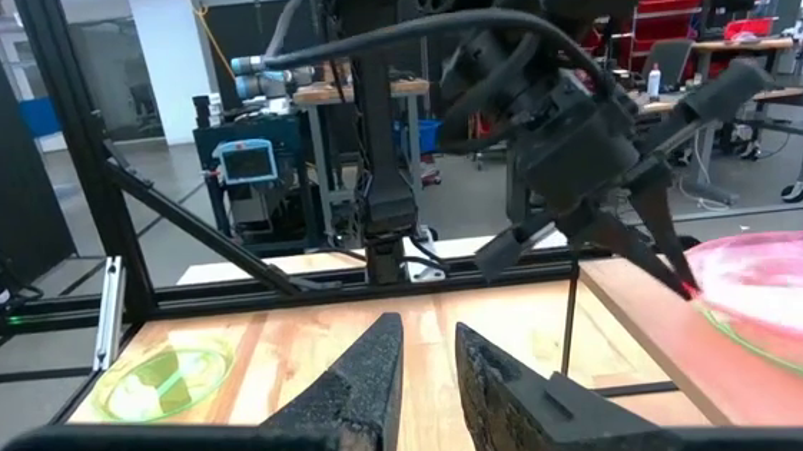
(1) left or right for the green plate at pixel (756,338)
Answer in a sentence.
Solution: Relative to my fingers, the green plate at pixel (756,338) is on my right.
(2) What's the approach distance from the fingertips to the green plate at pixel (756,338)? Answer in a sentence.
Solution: The approach depth from the fingertips to the green plate at pixel (756,338) is about 14.3 centimeters.
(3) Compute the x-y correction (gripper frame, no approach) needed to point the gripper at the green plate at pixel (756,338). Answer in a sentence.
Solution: The in-plane displacement from the gripper axis to the green plate at pixel (756,338) amounts to 21.5 centimeters right and 9.0 centimeters down.
